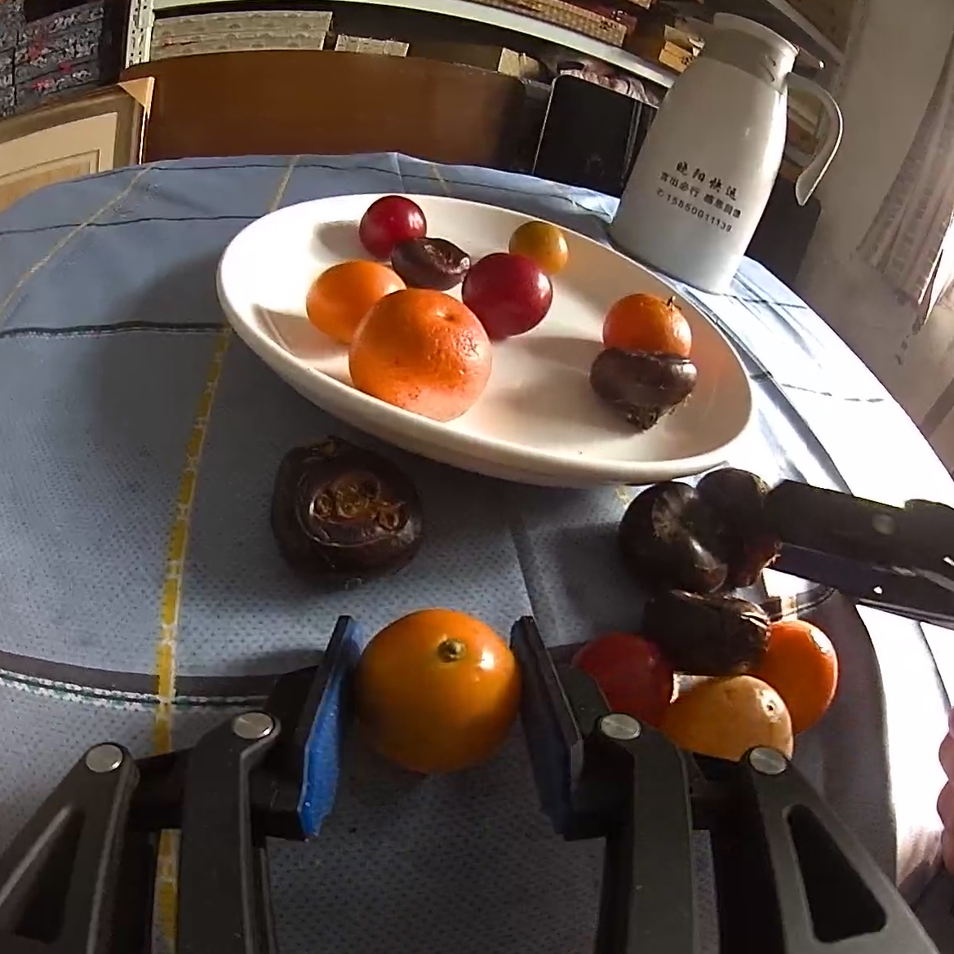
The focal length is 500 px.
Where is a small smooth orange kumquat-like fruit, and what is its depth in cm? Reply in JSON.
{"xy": [438, 689], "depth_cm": 9.2}
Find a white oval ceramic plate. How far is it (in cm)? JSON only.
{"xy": [712, 454], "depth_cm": 15.1}
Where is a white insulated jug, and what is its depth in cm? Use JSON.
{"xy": [720, 153], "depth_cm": 30.6}
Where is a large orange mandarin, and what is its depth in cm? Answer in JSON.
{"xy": [422, 354], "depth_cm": 14.2}
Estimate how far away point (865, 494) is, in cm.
24.0
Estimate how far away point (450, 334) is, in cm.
14.4
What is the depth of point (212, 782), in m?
0.06
